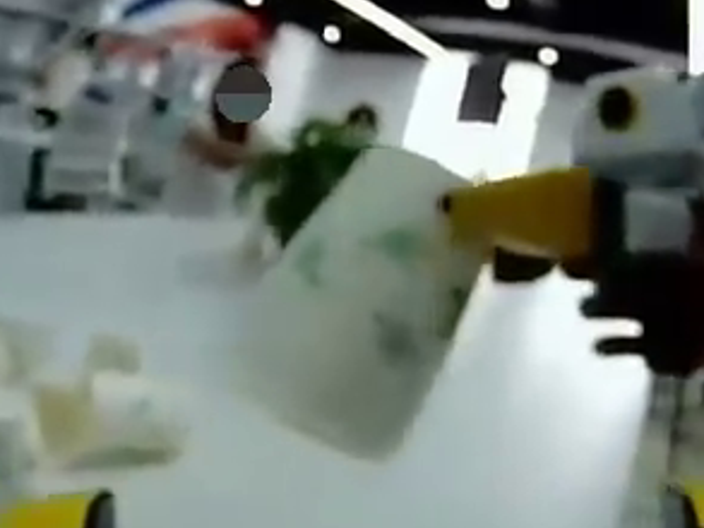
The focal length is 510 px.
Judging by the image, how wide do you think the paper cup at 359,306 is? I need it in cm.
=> Around 5.4 cm, I'd say.
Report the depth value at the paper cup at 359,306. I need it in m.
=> About 0.140 m from the camera.
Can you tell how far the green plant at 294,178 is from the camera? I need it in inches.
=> 32.4 in from the camera.
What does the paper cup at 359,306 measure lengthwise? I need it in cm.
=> Maybe 8.7 cm.
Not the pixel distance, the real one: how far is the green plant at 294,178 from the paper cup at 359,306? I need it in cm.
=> Roughly 71.6 cm in a straight line.
